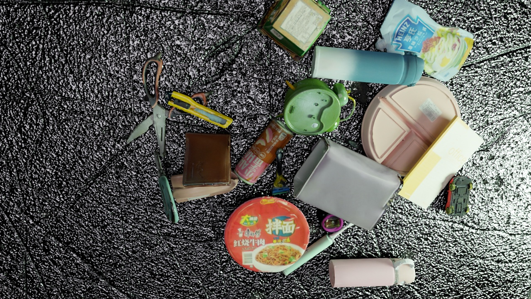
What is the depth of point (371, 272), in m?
0.89
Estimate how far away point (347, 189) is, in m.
0.78
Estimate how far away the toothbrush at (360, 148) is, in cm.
86.9
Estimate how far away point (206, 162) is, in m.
0.80
